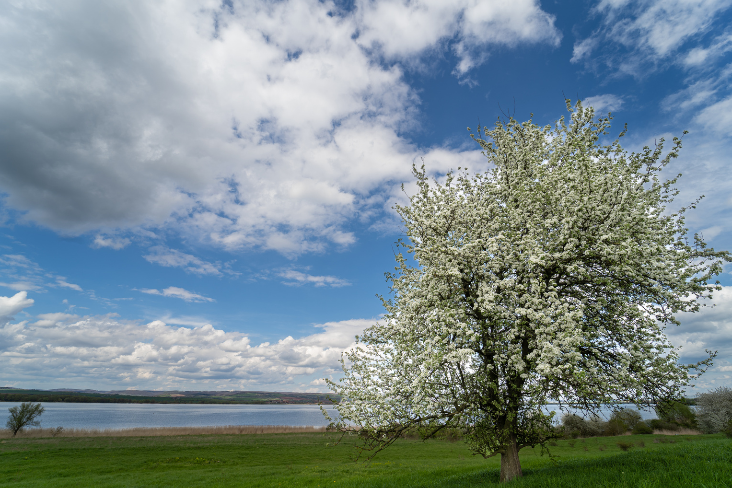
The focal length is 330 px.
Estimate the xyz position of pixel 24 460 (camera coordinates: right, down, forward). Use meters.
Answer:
(-33.91, 21.58, 32.33)

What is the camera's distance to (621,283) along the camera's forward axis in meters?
11.6

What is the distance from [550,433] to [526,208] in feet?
27.8

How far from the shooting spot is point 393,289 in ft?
51.4

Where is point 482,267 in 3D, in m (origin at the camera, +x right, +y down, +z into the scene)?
(4.30, 0.88, 12.09)

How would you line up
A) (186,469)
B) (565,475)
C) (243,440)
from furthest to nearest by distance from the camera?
1. (243,440)
2. (186,469)
3. (565,475)

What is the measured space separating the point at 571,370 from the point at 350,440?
5459 cm

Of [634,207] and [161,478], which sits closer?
[634,207]

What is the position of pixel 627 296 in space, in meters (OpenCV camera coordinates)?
(9.67, 1.94, 12.15)

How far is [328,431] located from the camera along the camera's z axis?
1299 cm

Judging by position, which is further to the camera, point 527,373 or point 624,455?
point 624,455

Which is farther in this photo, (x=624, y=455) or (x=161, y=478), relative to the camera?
(x=161, y=478)

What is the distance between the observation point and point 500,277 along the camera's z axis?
40.7 feet

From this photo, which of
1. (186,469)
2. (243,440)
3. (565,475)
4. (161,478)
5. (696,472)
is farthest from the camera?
(243,440)

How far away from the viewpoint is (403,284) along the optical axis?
50.5ft

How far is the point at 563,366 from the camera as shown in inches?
335

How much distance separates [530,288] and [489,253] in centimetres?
186

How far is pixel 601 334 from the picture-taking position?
448 inches

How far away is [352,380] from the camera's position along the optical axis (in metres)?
14.2

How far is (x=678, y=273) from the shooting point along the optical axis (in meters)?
11.0

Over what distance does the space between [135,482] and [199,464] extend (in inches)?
487

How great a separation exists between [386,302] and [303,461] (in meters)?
30.5

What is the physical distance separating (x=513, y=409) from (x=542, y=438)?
2379 millimetres
